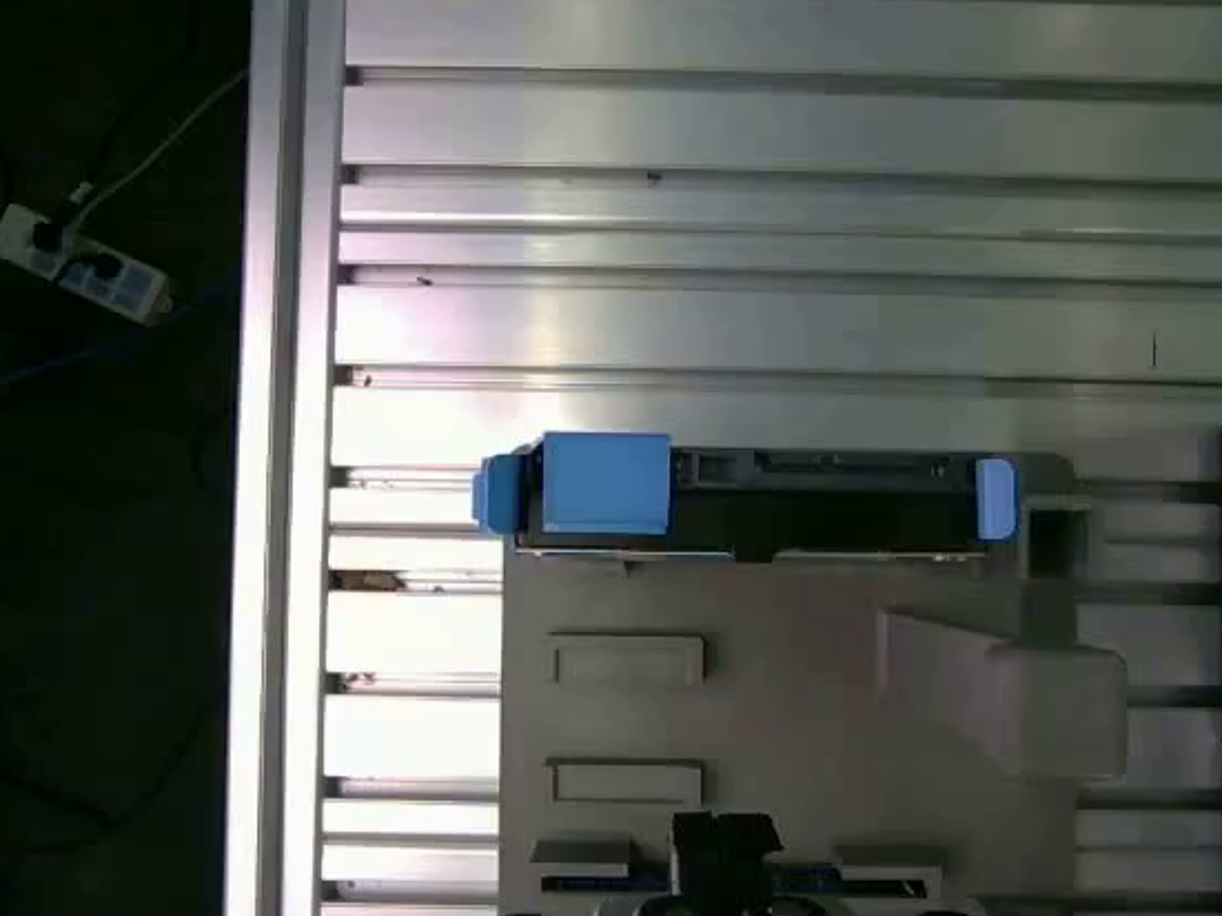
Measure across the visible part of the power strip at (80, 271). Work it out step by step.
True span ~ 7.2 cm
Edge pixels: (71, 292), (95, 242)
Span in pixels = sqrt((95 - 71)**2 + (292 - 242)**2) = 55 px
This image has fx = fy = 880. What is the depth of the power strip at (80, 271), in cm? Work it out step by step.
Distance from the camera = focal length * true span / span in pixels = 880 * 7.2 / 55 = 115.2 cm
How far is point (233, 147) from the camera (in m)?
1.161
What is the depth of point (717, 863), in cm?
13.2
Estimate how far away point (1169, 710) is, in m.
0.335
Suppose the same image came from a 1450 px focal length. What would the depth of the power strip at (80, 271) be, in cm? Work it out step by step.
Distance from the camera = focal length * true span / span in pixels = 1450 * 7.2 / 55 = 189.8 cm
